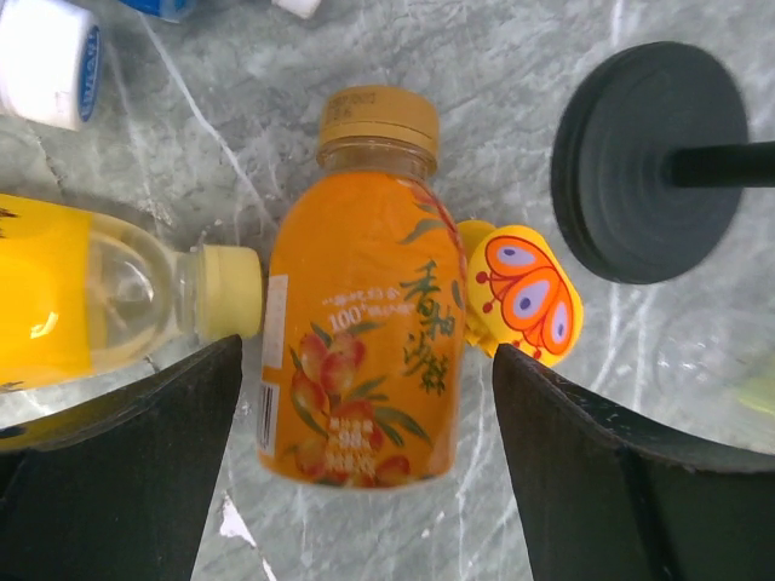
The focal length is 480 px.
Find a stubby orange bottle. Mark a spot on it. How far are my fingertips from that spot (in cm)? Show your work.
Where the fingertips would meet: at (367, 350), depth ≈ 14.9 cm
Stubby orange bottle: at (365, 340), depth ≈ 12.3 cm
Ahead = object depth - fingertip depth = 12.3 - 14.9 = -2.6 cm
Right of the fingertips ≈ 0.0 cm
Down from the fingertips ≈ -0.5 cm
Distance = √(ahead² + right² + down²) = √((-2.6)² + 0.0² + (-0.5)²) = 2.6 cm
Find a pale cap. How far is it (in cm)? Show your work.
Pixel: (231, 292)
Edge pixels: (229, 246), (229, 335)
Size in pixels = 335 - 246 = 89 px
True size ≈ 2.7 cm
Depth = focal length · true size / size in pixels = 480 · 2.7 / 89 = 14.6 cm
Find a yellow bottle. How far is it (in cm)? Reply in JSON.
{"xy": [73, 304], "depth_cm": 11.5}
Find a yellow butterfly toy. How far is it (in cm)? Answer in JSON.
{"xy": [521, 292], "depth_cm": 17.9}
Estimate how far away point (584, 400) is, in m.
0.10
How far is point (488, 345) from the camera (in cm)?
18.6
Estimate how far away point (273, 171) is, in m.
0.17
